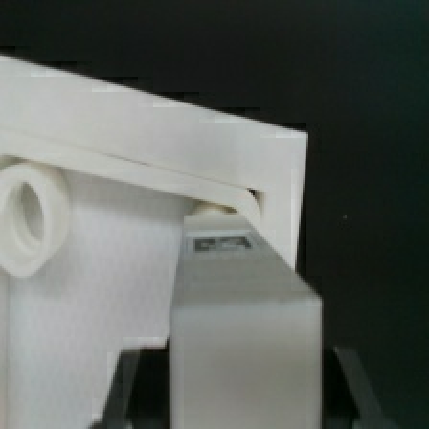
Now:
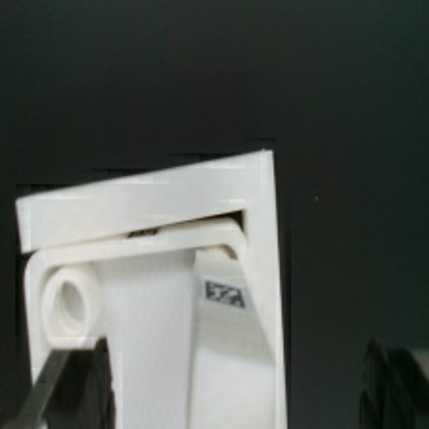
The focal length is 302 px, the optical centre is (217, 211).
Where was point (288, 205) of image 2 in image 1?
[309, 207]
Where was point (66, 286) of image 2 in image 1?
[26, 188]
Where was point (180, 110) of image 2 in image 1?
[198, 31]
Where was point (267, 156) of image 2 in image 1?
[299, 137]
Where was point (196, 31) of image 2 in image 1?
out of view
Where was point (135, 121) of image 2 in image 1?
[139, 19]
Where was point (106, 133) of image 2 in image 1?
[100, 16]
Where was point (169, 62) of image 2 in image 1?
out of view
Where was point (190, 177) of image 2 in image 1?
[200, 119]
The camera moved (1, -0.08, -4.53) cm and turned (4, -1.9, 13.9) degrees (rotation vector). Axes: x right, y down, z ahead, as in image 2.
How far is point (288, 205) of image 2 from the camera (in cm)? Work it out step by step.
Match in image 1: (309, 207)
Lens distortion: small
Without the rotation = (309, 207) rotated by (-4, 1.9, -13.9) degrees = (319, 205)
Disparity in x = 319 - 288 = 31 px
Pixels from centre = 319 - 217 = 102 px
Depth = (focal length * move right - pixels from centre * move ahead) / disparity = (302 * 1 - 102 * (-4.53)) / 31 = (302 - (-462.06)) / 31 = 764.06 / 31 = 24.6 cm
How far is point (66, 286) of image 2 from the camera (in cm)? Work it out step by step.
Match in image 1: (26, 188)
Lens distortion: small, but non-square pixels can throw off triangulation
Depth ≈ 22.0 cm
